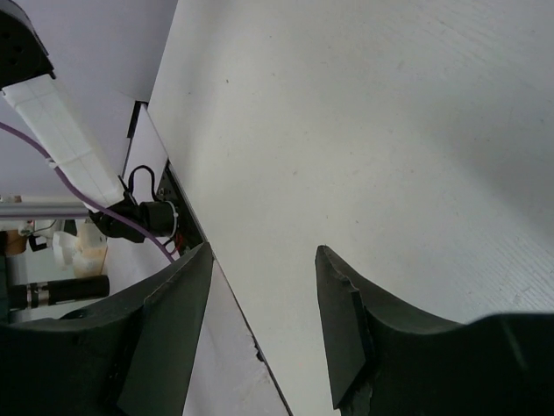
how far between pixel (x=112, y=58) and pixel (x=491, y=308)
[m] 0.747m
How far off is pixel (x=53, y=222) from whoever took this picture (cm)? 118.6cm
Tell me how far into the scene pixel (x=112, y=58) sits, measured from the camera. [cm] 68.0cm
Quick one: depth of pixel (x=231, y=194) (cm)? 48.5cm
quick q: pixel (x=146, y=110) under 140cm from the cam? yep
